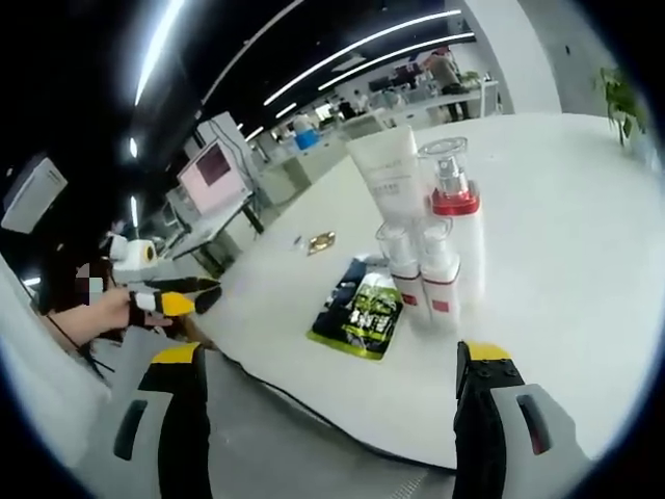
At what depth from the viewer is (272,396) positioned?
0.738 feet

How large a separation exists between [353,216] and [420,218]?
347 millimetres

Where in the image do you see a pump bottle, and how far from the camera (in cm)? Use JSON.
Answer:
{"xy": [458, 224], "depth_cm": 14.0}

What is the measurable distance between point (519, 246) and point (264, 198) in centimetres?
391.6

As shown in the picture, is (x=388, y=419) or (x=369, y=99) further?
(x=369, y=99)

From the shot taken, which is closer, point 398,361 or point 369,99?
point 398,361

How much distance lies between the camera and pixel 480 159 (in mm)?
425

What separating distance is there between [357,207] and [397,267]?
0.382 m

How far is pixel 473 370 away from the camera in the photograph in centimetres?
6.7

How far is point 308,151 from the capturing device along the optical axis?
9.242ft

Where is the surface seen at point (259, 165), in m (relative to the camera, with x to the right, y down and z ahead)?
(-1.301, -1.576, 3.729)

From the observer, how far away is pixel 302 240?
528 millimetres

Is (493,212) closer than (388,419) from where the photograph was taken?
No

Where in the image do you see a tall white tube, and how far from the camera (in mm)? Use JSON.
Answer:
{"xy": [390, 181], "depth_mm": 165}

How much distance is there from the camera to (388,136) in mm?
144

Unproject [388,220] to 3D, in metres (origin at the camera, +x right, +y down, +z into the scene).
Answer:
(0.052, -0.027, 0.190)

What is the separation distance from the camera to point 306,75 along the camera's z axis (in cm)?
349.7

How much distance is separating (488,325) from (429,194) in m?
0.143

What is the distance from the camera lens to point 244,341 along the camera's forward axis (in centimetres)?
33.3
